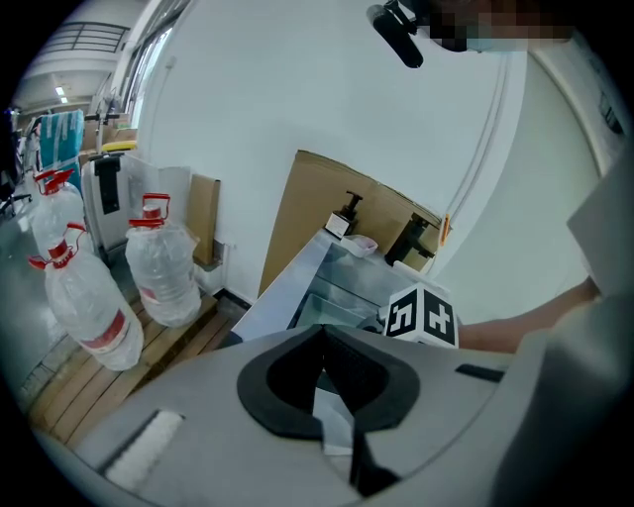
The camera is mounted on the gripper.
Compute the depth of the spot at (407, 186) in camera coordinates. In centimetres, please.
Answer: About 43.8 centimeters
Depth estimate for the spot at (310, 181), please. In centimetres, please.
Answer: About 50.4 centimeters
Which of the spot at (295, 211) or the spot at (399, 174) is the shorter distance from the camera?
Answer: The spot at (399, 174)
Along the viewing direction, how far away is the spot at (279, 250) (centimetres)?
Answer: About 65.2 centimeters
